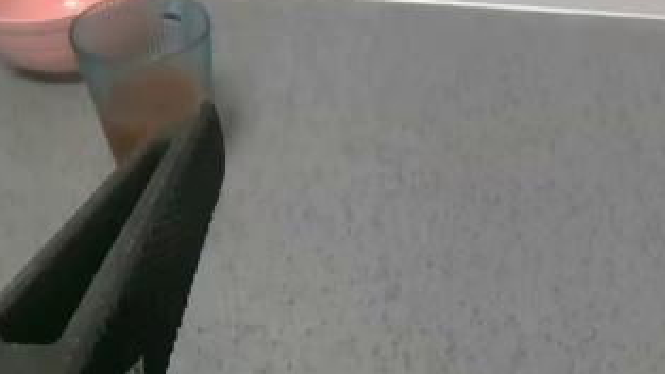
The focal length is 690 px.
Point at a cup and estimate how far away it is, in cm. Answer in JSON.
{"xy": [143, 32], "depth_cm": 46.8}
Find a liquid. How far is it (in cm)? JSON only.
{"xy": [156, 96], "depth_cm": 42.1}
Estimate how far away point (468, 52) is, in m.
0.636
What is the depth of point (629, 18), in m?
0.709
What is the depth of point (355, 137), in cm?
53.1
